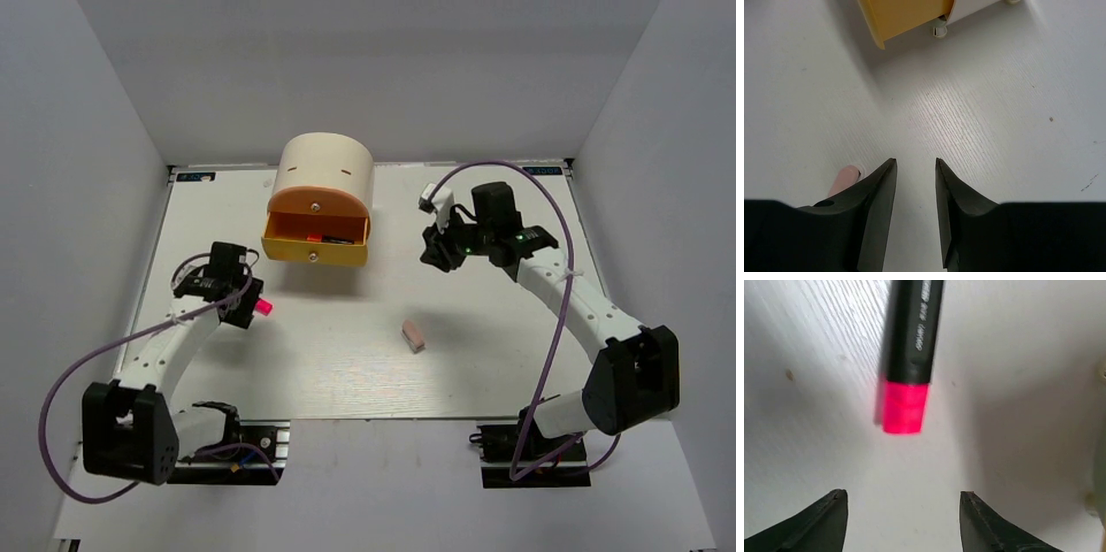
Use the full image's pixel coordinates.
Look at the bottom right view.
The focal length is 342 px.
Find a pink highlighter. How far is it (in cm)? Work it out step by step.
Location: (912, 326)
Endpoints: (882, 336), (935, 343)
Span in the image = sqrt((935 - 882)^2 + (343 - 336)^2) = 53 px
Real span ≈ 3.0 cm
Depth = focal length * real span / span in the image = 342 * 3.0 / 53 = 19.4 cm
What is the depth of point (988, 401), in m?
0.24
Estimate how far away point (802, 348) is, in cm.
17.8
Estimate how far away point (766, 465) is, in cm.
20.2
